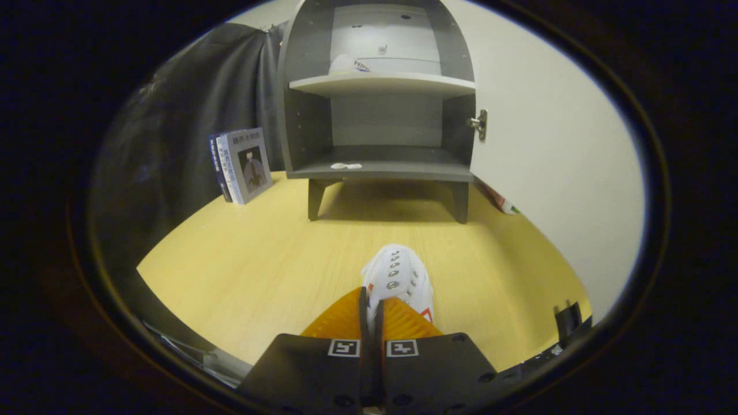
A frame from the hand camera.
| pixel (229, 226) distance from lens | 0.382 m. |
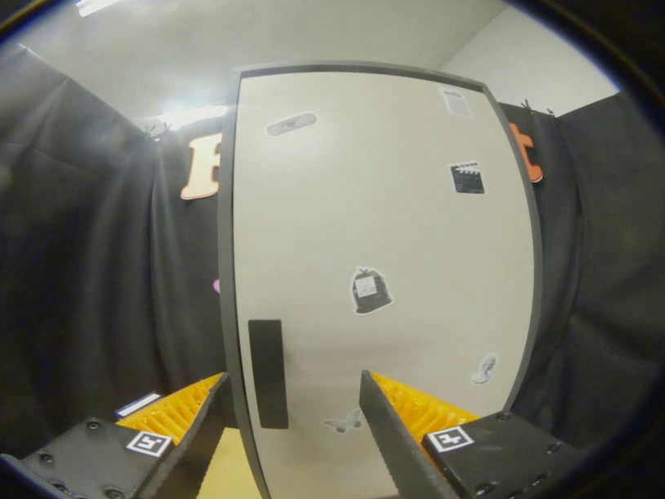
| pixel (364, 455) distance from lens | 0.235 m. |
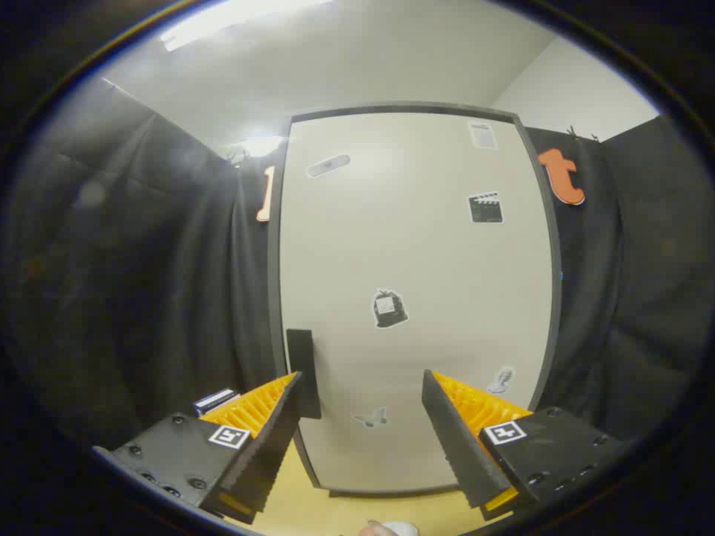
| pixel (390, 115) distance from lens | 0.281 m. |
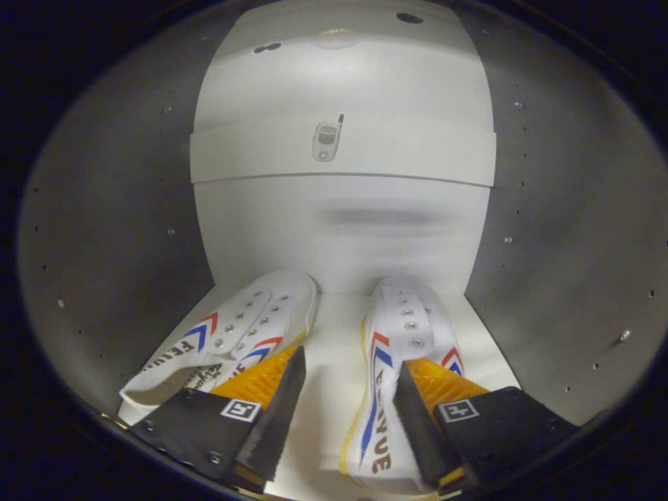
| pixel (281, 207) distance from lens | 0.237 m. |
